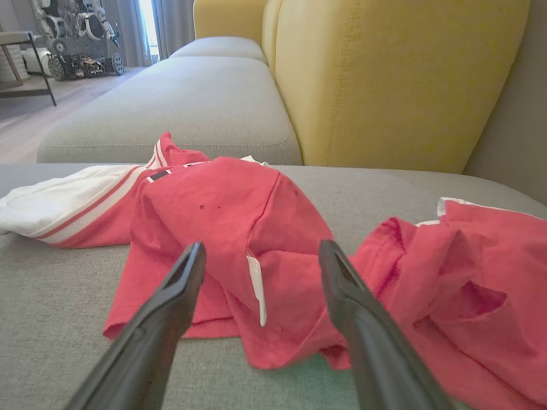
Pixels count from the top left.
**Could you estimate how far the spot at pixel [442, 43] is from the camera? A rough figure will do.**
Around 442 mm.

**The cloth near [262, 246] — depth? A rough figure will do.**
Around 161 mm.

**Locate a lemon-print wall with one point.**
I don't see a lemon-print wall.

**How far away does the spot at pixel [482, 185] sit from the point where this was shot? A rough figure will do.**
Around 421 mm.

